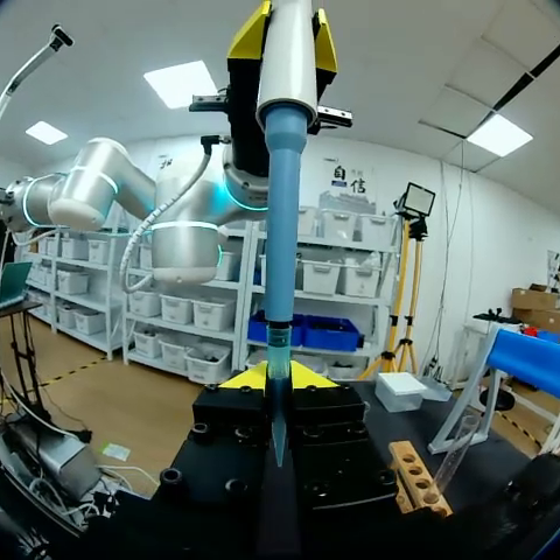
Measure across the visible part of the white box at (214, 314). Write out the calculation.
Real span ≈ 25.0 cm
Endpoints: (214, 299), (214, 329)
Apparent span = 329 − 299 = 30 px
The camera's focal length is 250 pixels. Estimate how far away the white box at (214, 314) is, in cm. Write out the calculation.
Depth = focal length × real span ÷ apparent span = 250 × 25.0 ÷ 30 = 208.3 cm
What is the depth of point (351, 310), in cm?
234.4
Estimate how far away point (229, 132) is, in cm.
250.1
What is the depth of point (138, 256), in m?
2.211
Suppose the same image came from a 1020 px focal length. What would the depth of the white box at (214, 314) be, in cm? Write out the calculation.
Depth = focal length × real span ÷ apparent span = 1020 × 25.0 ÷ 30 = 850.0 cm
